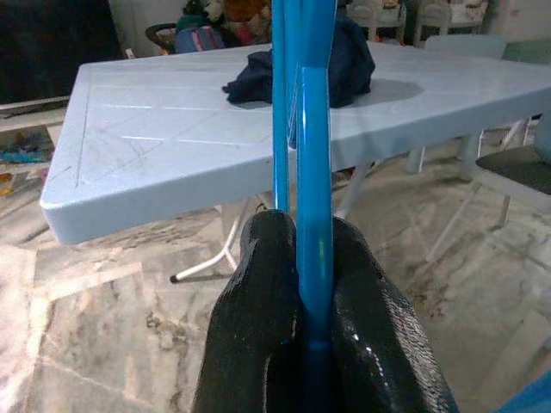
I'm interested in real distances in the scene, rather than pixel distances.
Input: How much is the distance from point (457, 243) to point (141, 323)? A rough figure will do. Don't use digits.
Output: One hundred fourteen centimetres
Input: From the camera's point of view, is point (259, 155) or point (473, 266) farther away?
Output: Point (473, 266)
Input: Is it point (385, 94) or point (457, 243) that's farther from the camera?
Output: Point (457, 243)
